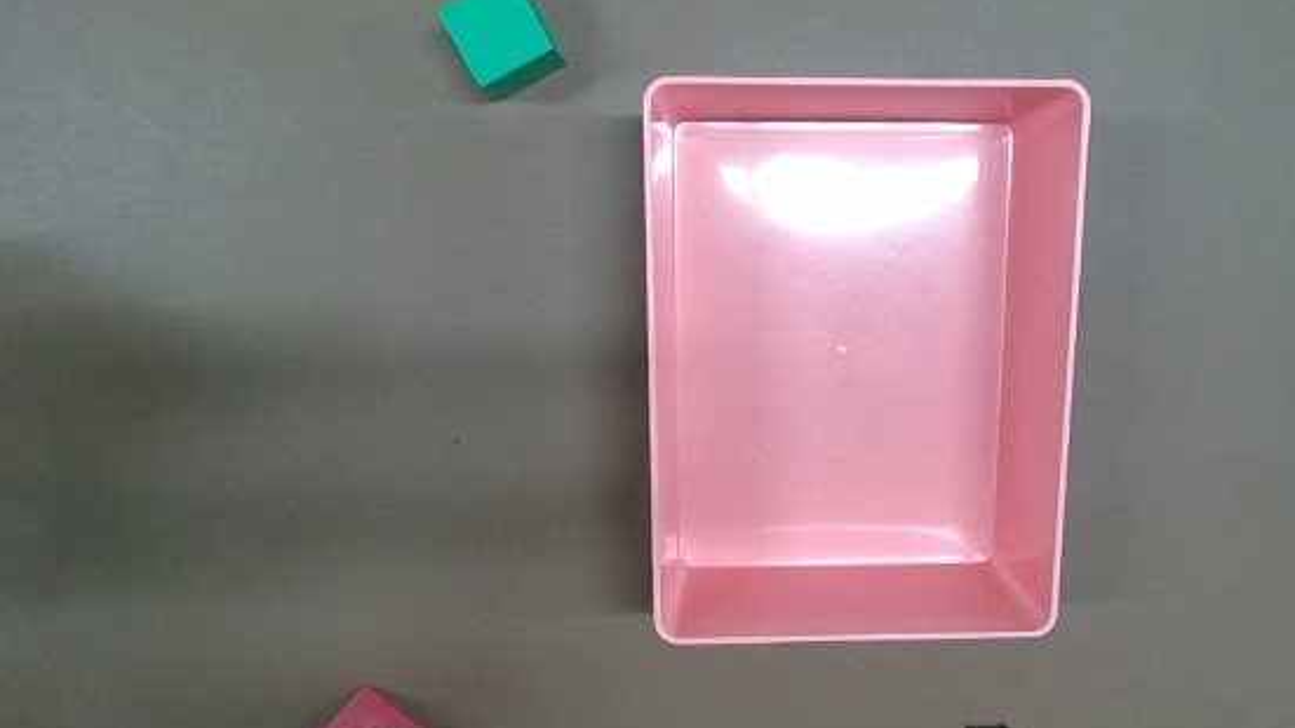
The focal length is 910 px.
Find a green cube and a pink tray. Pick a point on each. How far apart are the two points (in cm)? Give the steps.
Green cube: pixel (499, 31), depth ≈ 51.7 cm
Pink tray: pixel (863, 243), depth ≈ 59.5 cm
Gap across the image ≈ 24.2 cm
Depth gap = 59.5 − 51.7 = 7.8 cm
Total distance = √(gap across the image² + depth gap²) = √(24.2² + 7.8²) = 25.4 cm
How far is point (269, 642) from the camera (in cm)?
63.4
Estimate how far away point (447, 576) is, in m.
0.630
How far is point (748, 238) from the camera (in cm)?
59.2
